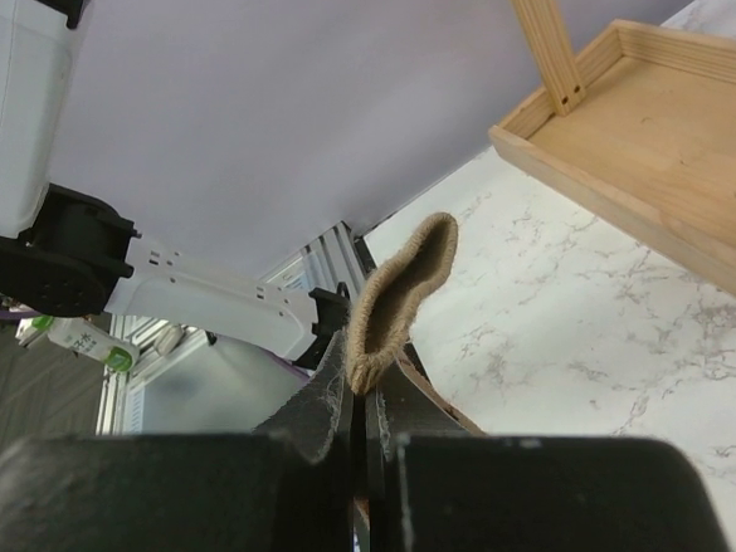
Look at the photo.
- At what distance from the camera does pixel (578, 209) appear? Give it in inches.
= 24
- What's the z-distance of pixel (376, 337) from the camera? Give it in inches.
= 5
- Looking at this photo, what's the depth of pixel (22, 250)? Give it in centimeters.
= 35
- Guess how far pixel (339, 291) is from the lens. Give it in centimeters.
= 75
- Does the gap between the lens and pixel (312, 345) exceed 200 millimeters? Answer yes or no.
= yes
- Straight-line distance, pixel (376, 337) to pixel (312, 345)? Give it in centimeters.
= 40
